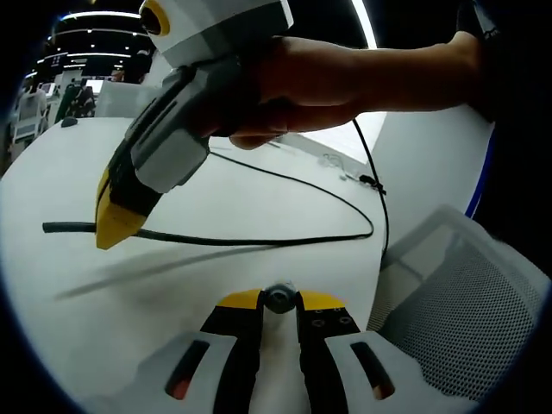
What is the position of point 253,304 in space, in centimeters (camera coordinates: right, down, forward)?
(-1.4, 5.1, 8.9)

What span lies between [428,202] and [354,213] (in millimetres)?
2132

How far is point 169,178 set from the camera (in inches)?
2.55

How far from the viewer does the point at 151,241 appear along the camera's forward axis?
0.141 meters

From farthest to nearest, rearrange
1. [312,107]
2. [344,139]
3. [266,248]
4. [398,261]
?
[344,139] > [398,261] > [266,248] > [312,107]

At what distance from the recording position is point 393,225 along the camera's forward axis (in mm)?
2112

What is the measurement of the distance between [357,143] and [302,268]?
8.357 feet

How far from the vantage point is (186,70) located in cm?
6.8

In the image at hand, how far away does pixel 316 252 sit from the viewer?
24.1cm

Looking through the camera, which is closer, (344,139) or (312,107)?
(312,107)

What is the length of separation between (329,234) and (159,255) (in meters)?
0.260

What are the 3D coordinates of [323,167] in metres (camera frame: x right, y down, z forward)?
(0.313, -0.295, 1.250)

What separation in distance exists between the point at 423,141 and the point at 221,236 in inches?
102.99

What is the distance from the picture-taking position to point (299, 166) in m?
0.851

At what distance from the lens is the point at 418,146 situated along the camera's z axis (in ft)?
5.737

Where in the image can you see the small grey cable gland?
(279,297)

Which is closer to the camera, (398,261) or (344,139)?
(398,261)

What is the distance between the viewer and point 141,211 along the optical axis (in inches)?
2.71
